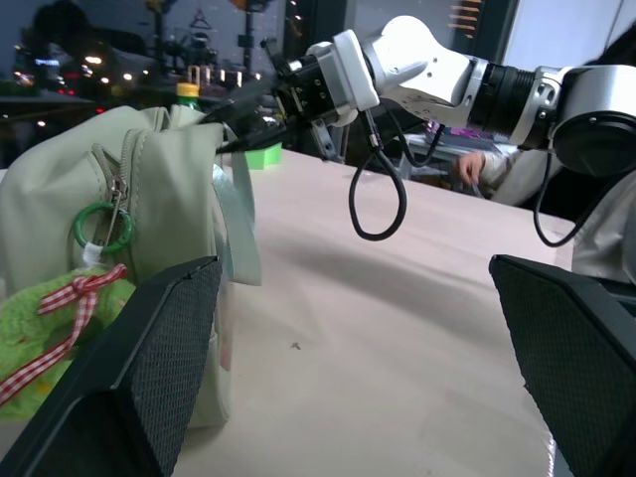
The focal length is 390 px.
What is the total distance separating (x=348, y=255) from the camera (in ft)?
1.434

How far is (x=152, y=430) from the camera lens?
2.45 inches

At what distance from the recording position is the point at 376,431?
22.5 cm

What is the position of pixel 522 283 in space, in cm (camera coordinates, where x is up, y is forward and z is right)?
(-1.0, 9.0, 4.7)

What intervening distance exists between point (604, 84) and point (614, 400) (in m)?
0.297

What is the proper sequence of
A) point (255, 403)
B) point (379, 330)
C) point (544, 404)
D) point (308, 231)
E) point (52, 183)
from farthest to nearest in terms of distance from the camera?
point (308, 231) > point (379, 330) > point (255, 403) > point (52, 183) > point (544, 404)

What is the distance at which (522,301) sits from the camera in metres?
0.090

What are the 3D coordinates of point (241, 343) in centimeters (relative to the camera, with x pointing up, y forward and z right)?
(-7.5, 28.4, -5.5)

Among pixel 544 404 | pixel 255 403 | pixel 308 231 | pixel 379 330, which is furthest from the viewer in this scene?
pixel 308 231

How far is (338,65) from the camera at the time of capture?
27.1 cm

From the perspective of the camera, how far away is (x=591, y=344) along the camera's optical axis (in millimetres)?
65

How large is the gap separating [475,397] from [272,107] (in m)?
0.243

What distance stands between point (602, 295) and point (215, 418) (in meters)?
0.198

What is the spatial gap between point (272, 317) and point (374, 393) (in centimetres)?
10.4

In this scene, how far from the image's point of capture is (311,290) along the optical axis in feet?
1.189

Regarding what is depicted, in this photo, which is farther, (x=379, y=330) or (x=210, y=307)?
(x=379, y=330)

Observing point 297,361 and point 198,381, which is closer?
point 198,381

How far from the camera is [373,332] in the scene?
31.3cm

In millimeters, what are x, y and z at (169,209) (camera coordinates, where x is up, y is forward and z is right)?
(15, 184, -70)

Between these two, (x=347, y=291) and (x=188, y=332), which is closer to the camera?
(x=188, y=332)

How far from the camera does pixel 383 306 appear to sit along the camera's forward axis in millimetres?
350

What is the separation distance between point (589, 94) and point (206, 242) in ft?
0.931

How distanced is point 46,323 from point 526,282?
0.531ft
